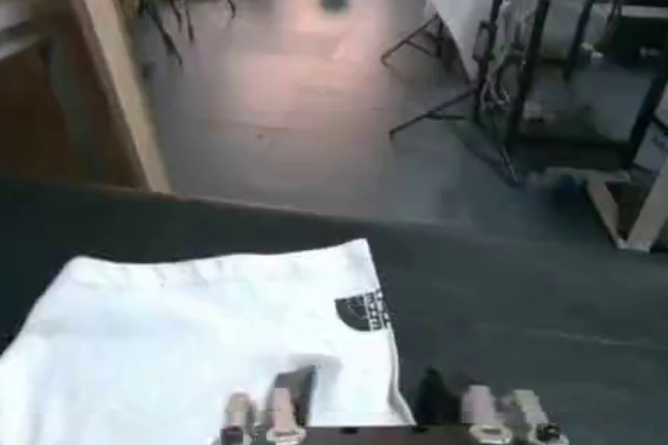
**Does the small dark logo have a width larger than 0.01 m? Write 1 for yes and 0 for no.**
1

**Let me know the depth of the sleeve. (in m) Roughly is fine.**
I'd say 0.22 m.

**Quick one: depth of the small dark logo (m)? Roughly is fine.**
About 0.24 m from the camera.

